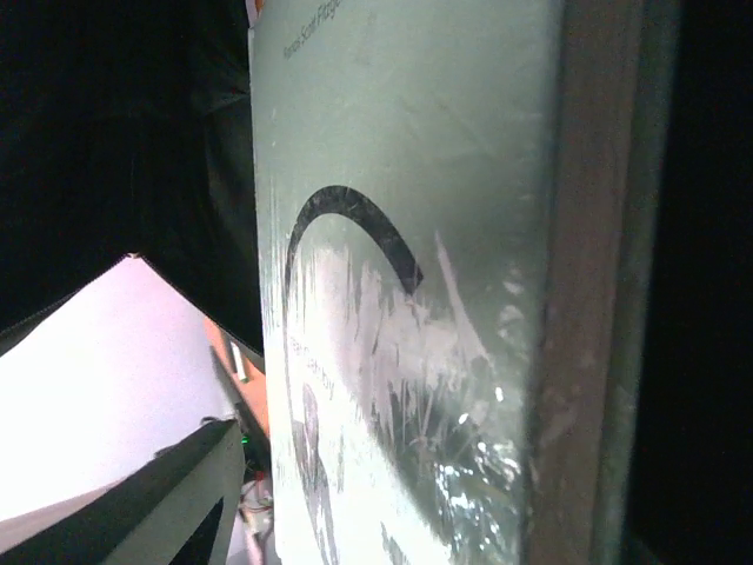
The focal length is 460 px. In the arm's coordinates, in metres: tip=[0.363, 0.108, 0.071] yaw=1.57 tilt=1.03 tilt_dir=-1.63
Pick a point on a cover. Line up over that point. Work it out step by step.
Cover: at (388, 177)
Spot straight below the gripper: (382, 445)
Gap right in the image ~ -0.002 m
Gap up in the image ~ 0.055 m
Image right, in the arm's axes = (cos(yaw), sin(yaw)) = (cos(1.57), sin(1.57)) = (0.001, 1.000)
Image up, in the arm's axes = (-sin(yaw), cos(yaw)) = (-1.000, 0.001)
Move = gap right * image right + gap up * image up = -0.002 * (0.001, 1.000) + 0.055 * (-1.000, 0.001) = (-0.055, -0.002) m
Target = tip + move = (0.363, 0.108) + (-0.055, -0.002) = (0.308, 0.106) m
Length of the move = sqrt((-0.055)**2 + (-0.002)**2) = 0.055 m
Lined up before moving (within 0.02 m)? 0.055 >= 0.02, so no
